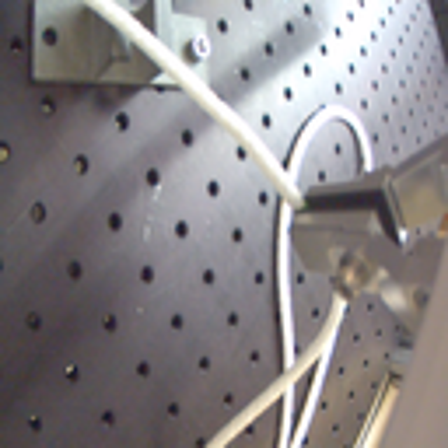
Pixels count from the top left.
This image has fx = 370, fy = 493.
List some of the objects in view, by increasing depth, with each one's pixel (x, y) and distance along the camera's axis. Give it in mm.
1. metal bracket: [71, 43], 141 mm
2. silver screw: [201, 47], 177 mm
3. white cable: [330, 113], 242 mm

